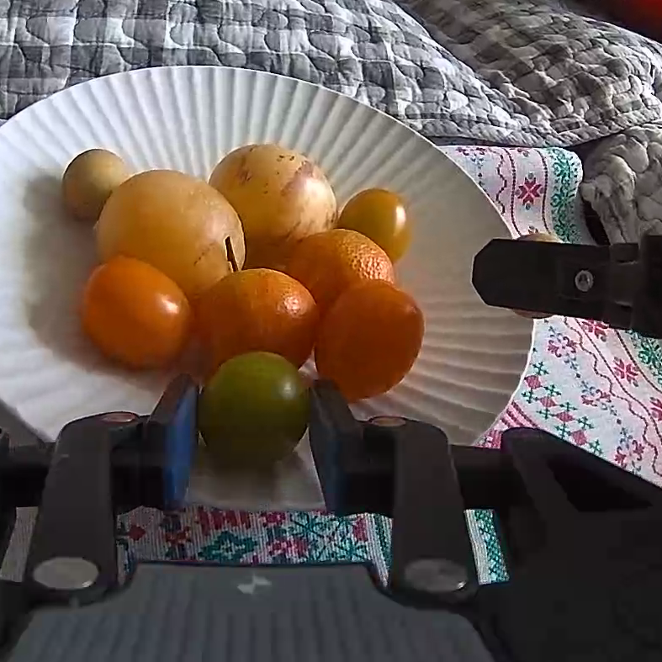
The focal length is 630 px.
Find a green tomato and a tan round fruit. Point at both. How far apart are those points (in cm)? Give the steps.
Green tomato: at (254, 402), depth ≈ 14.3 cm
Tan round fruit: at (166, 220), depth ≈ 19.4 cm
Offset across the image ≈ 5.2 cm
Depth offset = 19.4 − 14.3 = 5.1 cm
Distance = √(offset across the image² + depth offset²) = √(5.2² + 5.1²) = 7.3 cm
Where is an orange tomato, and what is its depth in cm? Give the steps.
Pixel: (133, 311)
Opposite edges: (84, 288), (187, 340)
Apparent size = √((187 − 84)² + (340 − 288)²) = 115 px
True size ≈ 3.4 cm
Depth = focal length × true size ÷ apparent size = 630 × 3.4 ÷ 115 = 18.6 cm
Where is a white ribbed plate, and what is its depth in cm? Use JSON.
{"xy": [11, 262], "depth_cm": 19.8}
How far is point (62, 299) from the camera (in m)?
0.200
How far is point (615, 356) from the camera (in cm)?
25.1
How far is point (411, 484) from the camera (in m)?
0.082
